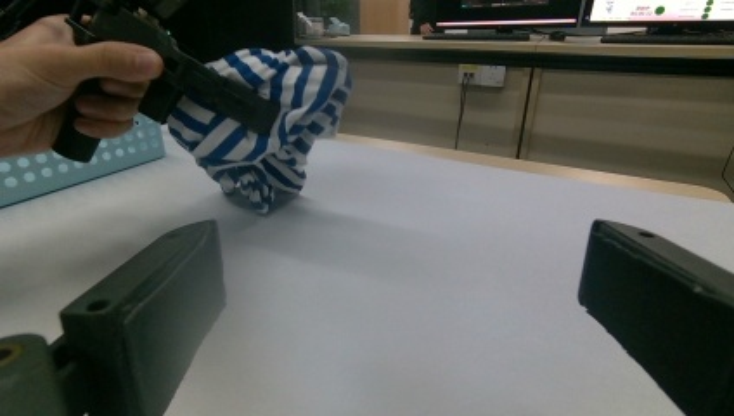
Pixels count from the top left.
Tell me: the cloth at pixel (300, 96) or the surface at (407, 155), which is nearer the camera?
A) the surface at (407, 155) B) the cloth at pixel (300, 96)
B
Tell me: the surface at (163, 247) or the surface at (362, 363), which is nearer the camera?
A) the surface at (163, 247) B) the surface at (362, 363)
A
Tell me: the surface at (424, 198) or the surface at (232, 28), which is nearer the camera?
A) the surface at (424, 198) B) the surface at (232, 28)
A
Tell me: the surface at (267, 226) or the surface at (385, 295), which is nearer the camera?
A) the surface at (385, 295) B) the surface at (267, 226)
A
